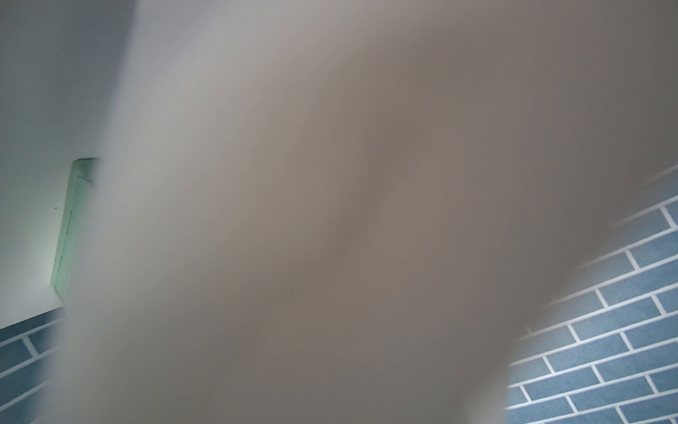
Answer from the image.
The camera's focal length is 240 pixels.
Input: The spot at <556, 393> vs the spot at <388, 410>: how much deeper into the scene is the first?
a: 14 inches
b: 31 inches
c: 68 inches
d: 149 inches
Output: a
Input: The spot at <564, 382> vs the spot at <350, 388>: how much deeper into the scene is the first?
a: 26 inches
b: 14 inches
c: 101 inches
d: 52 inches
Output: b
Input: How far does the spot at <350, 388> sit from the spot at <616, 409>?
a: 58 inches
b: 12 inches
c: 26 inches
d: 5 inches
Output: c
